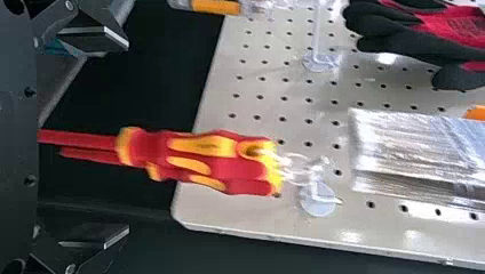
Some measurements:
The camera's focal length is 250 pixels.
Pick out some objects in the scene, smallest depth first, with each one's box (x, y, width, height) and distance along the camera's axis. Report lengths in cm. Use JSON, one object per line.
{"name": "clear plastic package", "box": [350, 110, 135, 100], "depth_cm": 13.5}
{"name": "orange handled tool", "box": [38, 127, 245, 69], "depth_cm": 15.0}
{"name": "black red glove", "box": [343, 0, 142, 90], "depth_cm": 23.5}
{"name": "white pegboard", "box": [173, 0, 312, 269], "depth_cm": 30.9}
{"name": "clear plastic hook", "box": [300, 0, 37, 72], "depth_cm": 31.6}

